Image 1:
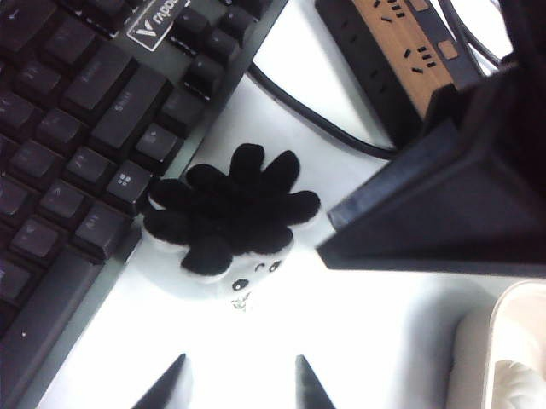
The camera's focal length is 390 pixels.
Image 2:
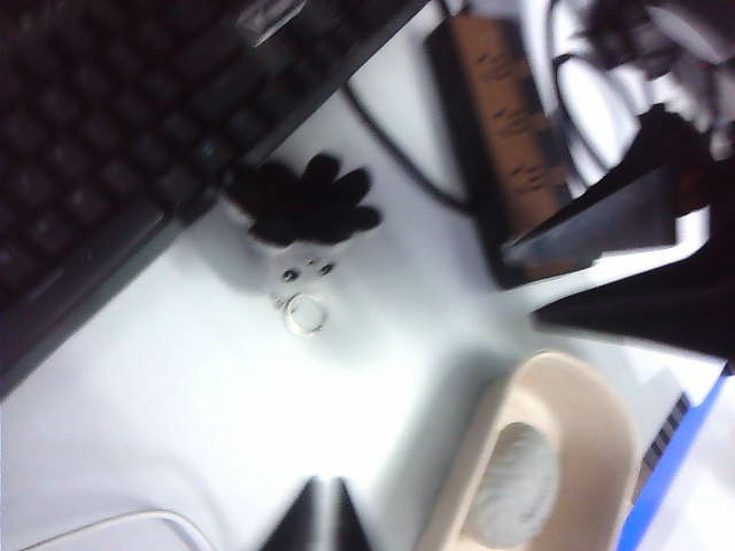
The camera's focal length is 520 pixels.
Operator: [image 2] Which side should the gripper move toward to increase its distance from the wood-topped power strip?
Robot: Left.
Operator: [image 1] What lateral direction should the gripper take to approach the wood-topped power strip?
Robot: Right.
